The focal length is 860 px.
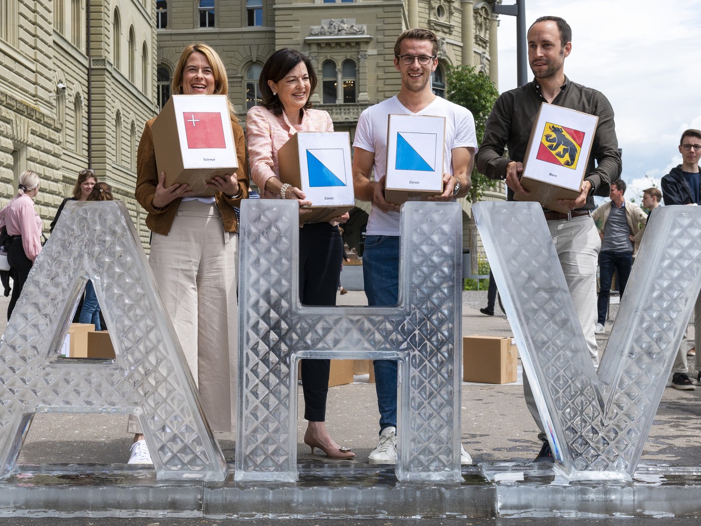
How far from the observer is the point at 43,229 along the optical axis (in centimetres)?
2018

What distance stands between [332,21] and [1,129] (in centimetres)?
2344

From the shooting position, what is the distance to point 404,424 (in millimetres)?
2986

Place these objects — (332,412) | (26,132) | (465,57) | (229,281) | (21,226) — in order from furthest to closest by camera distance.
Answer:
(465,57) → (26,132) → (21,226) → (332,412) → (229,281)

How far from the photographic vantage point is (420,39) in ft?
12.4

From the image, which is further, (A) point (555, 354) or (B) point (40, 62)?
(B) point (40, 62)

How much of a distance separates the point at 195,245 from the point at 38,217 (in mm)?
4879

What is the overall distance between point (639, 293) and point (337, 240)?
1.37m

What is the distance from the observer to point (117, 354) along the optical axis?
305 centimetres

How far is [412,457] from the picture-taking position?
9.83 feet

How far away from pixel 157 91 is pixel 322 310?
43.0 meters

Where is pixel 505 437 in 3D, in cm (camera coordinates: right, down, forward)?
(83, 93, 458)

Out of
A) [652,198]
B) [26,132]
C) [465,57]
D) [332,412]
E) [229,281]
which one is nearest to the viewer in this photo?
[229,281]

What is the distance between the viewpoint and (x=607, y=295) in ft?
34.0

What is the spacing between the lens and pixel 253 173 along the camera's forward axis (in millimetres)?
3679

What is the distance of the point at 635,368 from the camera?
10.2 ft

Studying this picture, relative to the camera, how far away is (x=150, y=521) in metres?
2.84

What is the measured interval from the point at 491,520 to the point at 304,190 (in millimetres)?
1363

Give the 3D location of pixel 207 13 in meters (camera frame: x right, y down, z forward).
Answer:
(-7.20, -12.59, 43.26)

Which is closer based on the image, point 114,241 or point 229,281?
point 114,241

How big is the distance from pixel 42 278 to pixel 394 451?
1.66m

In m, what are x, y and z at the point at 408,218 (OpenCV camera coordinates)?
(0.21, -0.16, 3.07)

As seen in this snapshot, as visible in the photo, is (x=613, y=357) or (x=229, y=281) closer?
(x=613, y=357)
